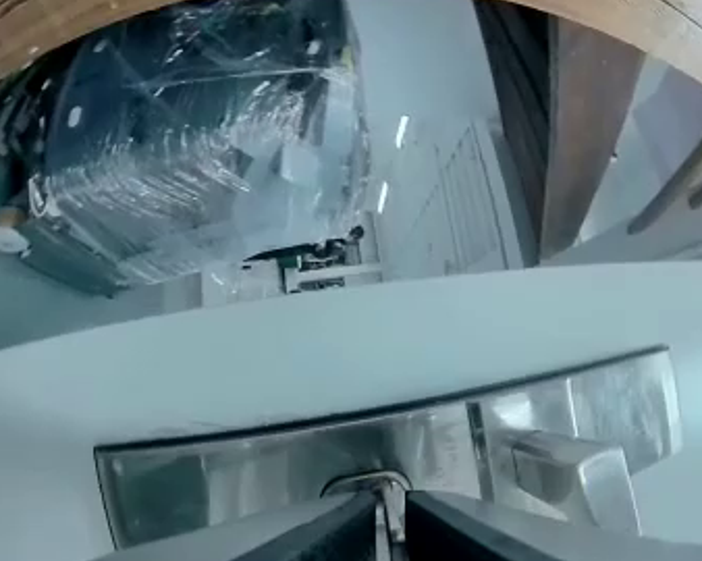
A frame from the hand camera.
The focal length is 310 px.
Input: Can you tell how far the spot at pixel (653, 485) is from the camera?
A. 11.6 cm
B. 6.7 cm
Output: A.
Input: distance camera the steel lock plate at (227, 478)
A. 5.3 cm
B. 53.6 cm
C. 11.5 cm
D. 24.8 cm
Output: C.
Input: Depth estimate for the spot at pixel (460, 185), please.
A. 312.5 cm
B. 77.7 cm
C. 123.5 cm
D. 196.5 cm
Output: A.
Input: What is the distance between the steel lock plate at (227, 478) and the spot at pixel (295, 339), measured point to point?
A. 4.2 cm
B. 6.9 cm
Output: B.
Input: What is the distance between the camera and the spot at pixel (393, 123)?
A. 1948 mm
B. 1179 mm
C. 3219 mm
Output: C.
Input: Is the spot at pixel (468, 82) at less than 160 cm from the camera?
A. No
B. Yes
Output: A.
